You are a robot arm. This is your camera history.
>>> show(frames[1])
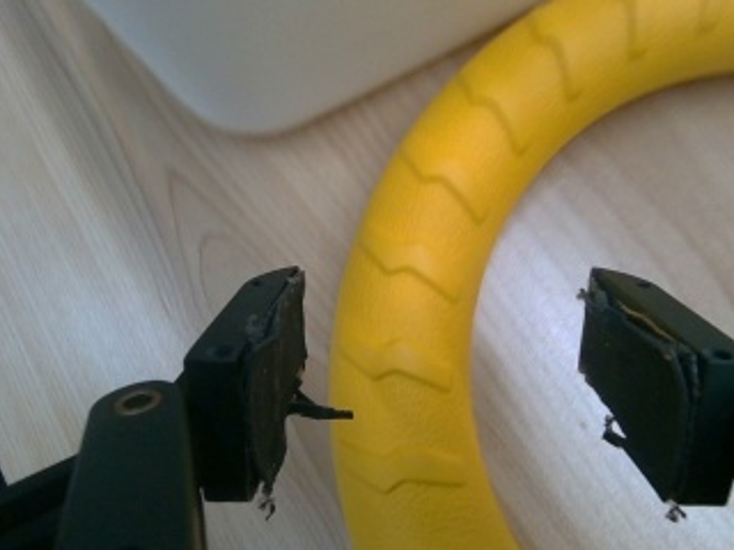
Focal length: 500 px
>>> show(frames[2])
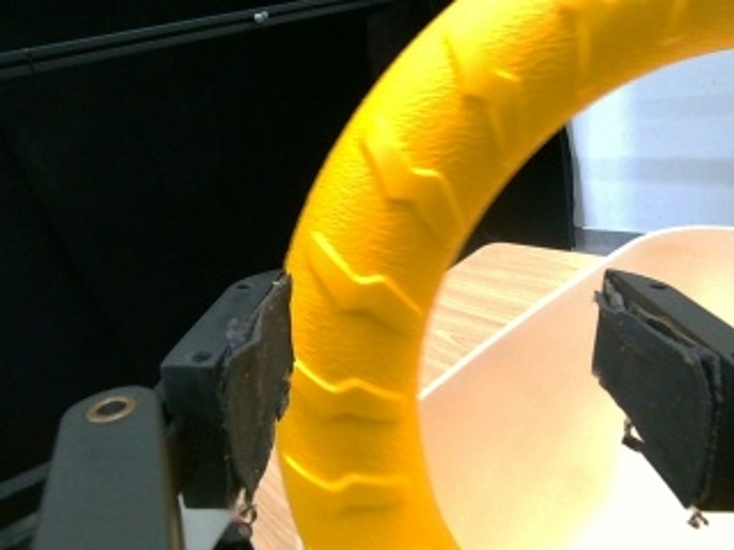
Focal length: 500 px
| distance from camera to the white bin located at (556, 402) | 0.246 m |
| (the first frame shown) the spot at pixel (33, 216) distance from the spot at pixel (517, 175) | 0.175 m |
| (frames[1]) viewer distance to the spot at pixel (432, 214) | 0.132 m |
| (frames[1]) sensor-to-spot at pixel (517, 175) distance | 0.140 m |
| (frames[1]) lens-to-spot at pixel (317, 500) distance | 0.158 m |
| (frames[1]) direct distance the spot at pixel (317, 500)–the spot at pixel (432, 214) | 0.097 m |
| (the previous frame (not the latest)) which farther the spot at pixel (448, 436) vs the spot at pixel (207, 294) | the spot at pixel (207, 294) |
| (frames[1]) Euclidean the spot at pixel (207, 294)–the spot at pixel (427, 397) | 0.092 m |
